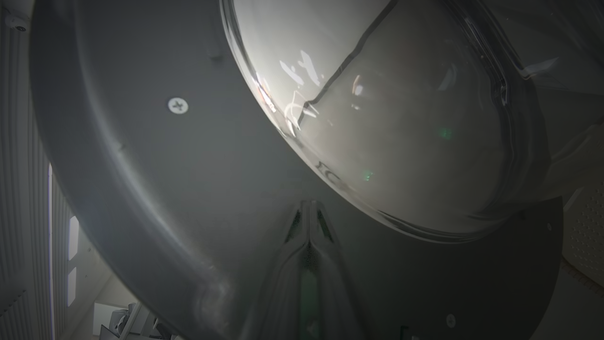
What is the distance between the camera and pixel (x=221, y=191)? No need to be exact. about 10 centimeters
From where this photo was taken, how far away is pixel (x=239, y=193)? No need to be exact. about 10 centimeters
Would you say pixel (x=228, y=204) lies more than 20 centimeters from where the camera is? no
